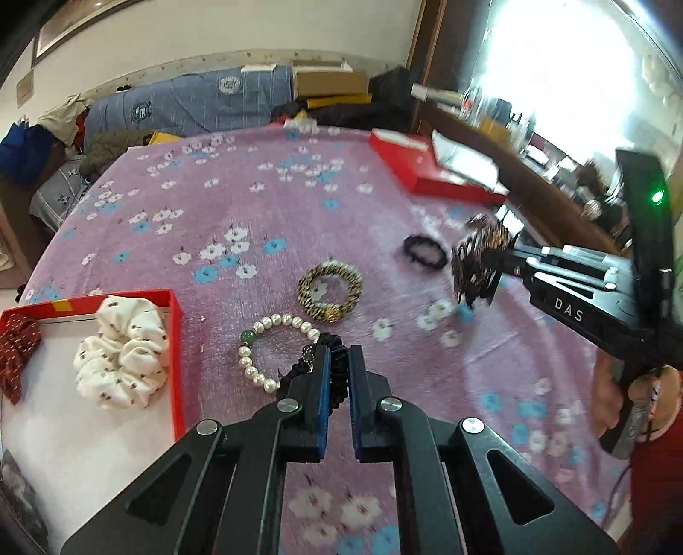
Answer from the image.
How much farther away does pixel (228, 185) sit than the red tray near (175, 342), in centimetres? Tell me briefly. 18cm farther.
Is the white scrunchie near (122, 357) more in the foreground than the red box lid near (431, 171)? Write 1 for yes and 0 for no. 1
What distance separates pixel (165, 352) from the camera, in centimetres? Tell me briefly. I'd say 15cm.
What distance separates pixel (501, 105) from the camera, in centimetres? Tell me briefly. Its depth is about 65cm.
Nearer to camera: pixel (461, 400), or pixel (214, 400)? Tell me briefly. Pixel (214, 400) is closer.
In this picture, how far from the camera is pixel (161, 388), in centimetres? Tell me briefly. 15cm from the camera.
